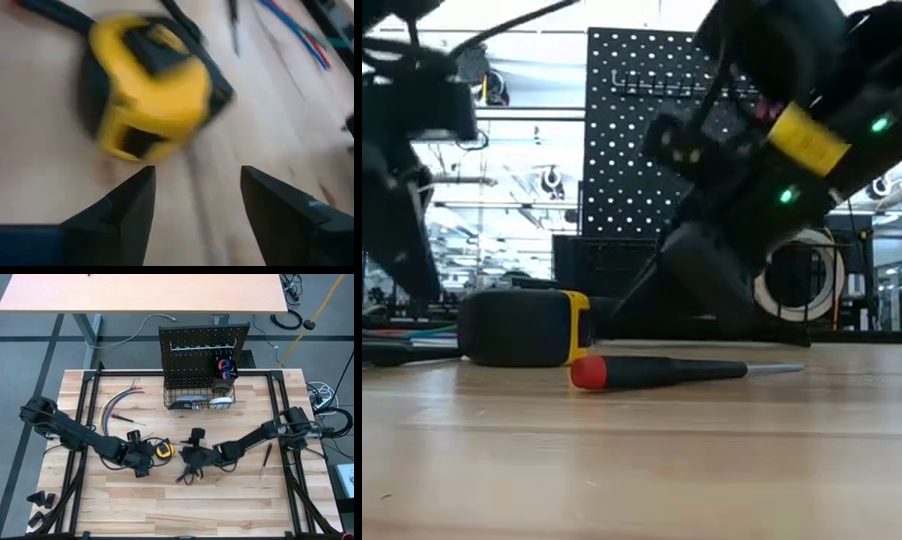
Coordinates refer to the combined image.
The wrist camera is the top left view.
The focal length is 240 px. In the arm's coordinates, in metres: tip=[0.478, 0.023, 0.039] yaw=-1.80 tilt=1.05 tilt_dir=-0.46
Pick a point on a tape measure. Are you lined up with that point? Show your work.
Tape measure: at (149, 93)
Spot straight below the gripper: (167, 204)
Error right in the picture ≈ -0.030 m
Error up in the picture ≈ 0.030 m
Picture right, in the arm's axes = (cos(yaw), sin(yaw)) = (cos(-1.80), sin(-1.80)) = (-0.227, -0.974)
Picture up, in the arm's axes = (-sin(yaw), cos(yaw)) = (0.974, -0.227)
Move = error right × picture right + error up × picture up = -0.030 × (-0.227, -0.974) + 0.030 × (0.974, -0.227) = (0.036, 0.022) m
New position = tip + move = (0.478, 0.023) + (0.036, 0.022) = (0.514, 0.045) m
Length of the move = √(0.036² + 0.022²) = 0.042 m
Lined up (within 0.02 m)? 0.042 ≥ 0.02, so no
